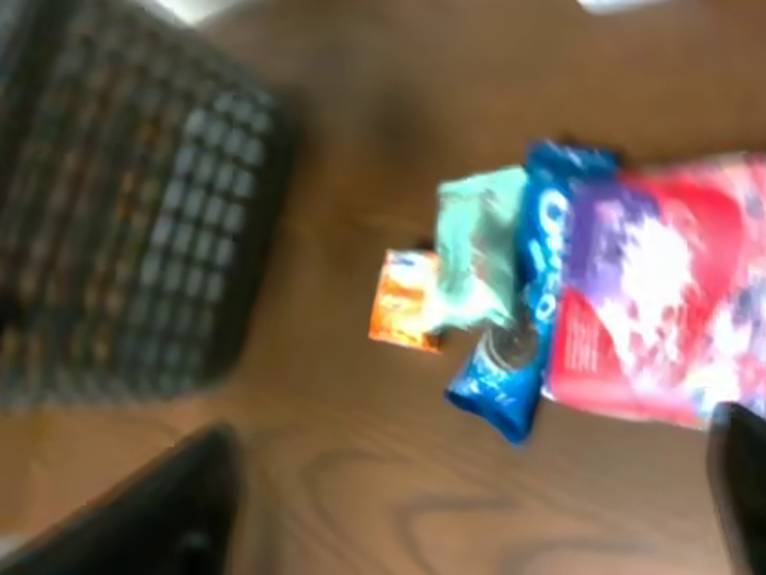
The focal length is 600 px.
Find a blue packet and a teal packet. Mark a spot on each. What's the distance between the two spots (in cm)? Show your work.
Blue packet: at (493, 389), depth ≈ 37.8 cm
Teal packet: at (473, 297), depth ≈ 39.0 cm
Offset in the image plane ≈ 5.9 cm
Depth offset = 39.0 - 37.8 = 1.2 cm
Straight-line distance = √(offset in the image plane² + depth offset²) = √(5.9² + 1.2²) = 6.0 cm
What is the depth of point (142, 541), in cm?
6.7
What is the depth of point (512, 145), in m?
0.461
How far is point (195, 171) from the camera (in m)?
0.558
